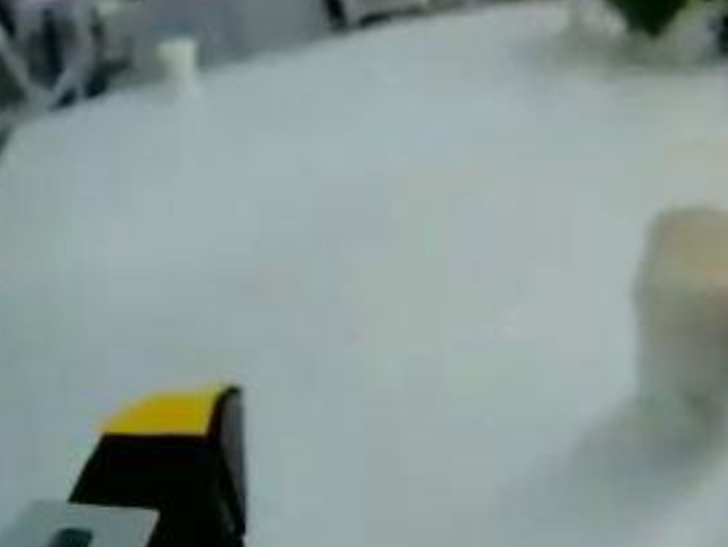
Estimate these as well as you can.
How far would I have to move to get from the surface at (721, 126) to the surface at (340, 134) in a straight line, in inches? Best guess: 19.9 in.
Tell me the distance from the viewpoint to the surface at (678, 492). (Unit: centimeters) Around 25.5 cm.
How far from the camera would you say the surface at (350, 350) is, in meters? I'd say 0.405 m.
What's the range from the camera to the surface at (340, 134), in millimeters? Depth: 739 mm.
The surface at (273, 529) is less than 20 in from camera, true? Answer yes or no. yes
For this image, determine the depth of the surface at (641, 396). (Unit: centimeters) Roughly 30.3 cm.
